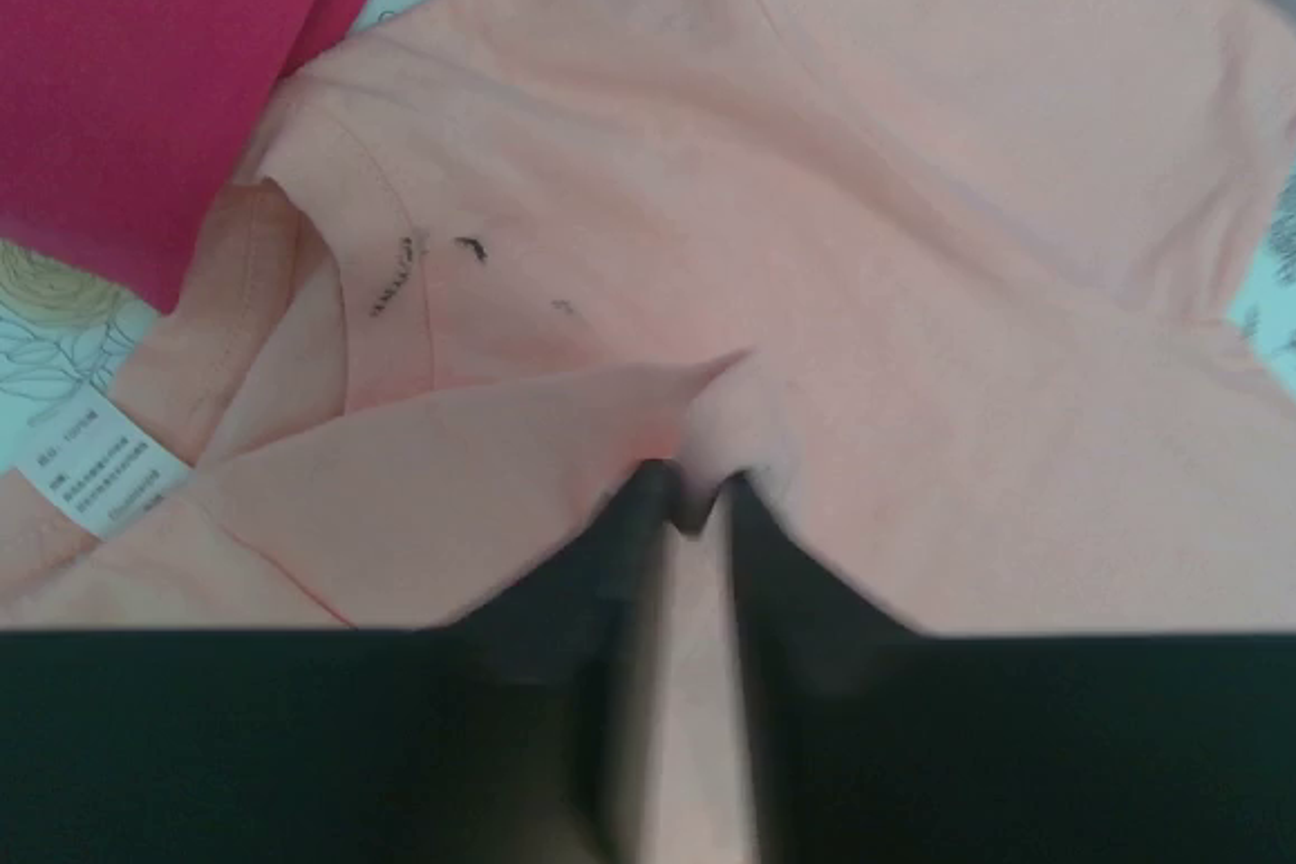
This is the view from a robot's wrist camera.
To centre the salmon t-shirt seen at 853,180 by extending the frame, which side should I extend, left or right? Right.
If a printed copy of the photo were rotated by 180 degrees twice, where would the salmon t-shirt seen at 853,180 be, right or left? Right.
